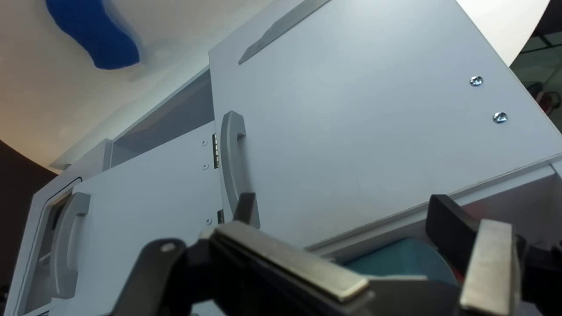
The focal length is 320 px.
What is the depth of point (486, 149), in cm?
20.3
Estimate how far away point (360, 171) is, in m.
0.25
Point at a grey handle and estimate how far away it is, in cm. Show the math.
Position in the image: (63, 278)
Edge pixels: (58, 297), (75, 193)
Apparent span = √((75 − 58)² + (297 − 193)²) = 105 px
True span ≈ 12.5 cm
Depth = focal length × true span ÷ apparent span = 320 × 12.5 ÷ 105 = 38.1 cm
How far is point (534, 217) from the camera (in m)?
0.27
